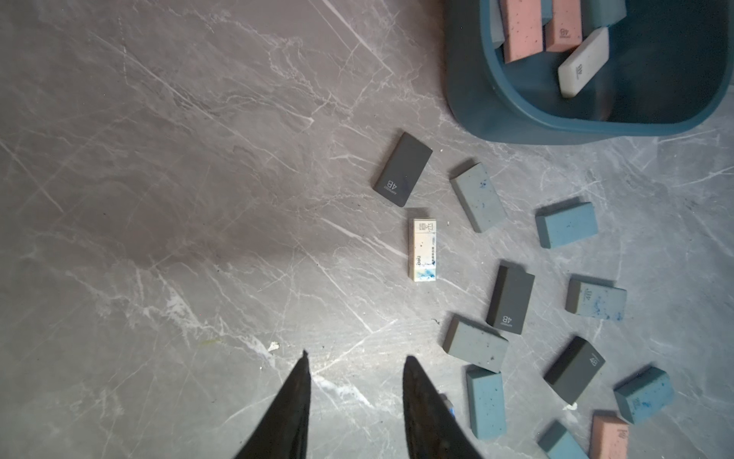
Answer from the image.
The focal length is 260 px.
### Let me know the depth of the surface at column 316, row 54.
184 mm from the camera.

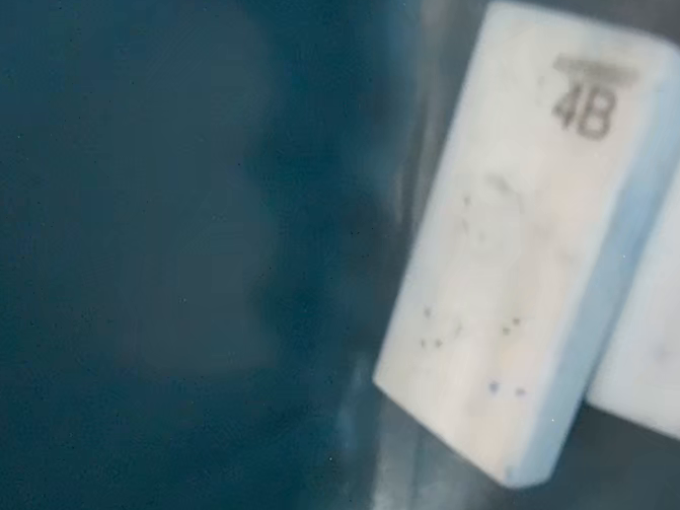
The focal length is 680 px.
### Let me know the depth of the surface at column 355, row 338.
90 mm from the camera.

